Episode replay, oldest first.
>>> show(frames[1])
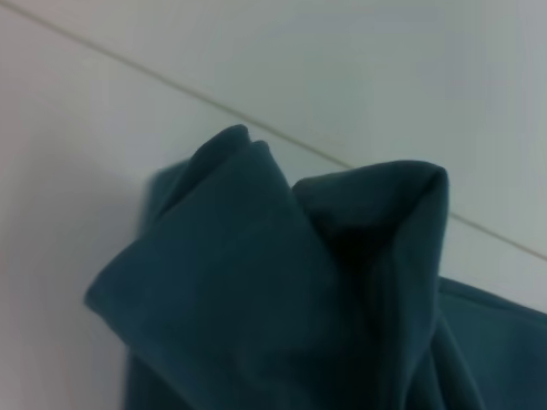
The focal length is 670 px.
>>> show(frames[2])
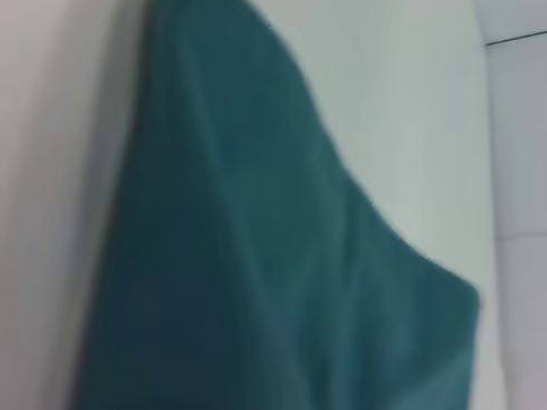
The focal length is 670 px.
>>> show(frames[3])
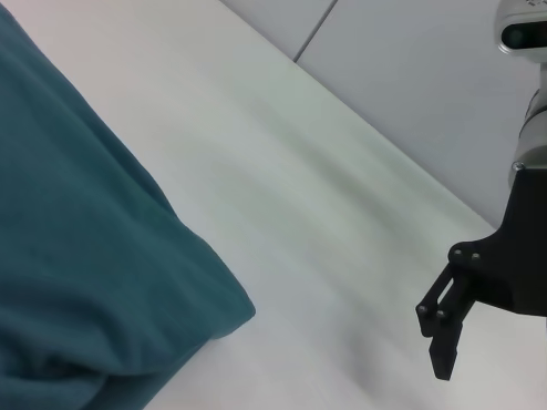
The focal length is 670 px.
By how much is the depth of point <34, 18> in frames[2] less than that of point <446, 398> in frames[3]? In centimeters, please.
22.9 cm

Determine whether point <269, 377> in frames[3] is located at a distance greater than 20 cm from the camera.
yes

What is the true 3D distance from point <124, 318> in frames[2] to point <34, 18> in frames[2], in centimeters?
about 8.6 cm

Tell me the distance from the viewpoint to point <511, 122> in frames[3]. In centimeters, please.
about 79.2 cm

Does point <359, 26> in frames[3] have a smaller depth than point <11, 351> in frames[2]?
no

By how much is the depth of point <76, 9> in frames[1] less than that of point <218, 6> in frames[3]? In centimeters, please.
51.8 cm

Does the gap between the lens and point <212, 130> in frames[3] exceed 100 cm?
no

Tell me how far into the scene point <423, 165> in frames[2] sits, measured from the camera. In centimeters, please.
about 59.8 cm

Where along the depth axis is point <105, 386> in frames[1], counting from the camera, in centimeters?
about 25.8 cm

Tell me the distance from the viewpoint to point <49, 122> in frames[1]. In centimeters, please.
about 28.6 cm

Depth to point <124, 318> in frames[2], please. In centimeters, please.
about 19.2 cm

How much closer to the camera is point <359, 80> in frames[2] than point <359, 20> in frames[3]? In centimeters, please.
36.7 cm

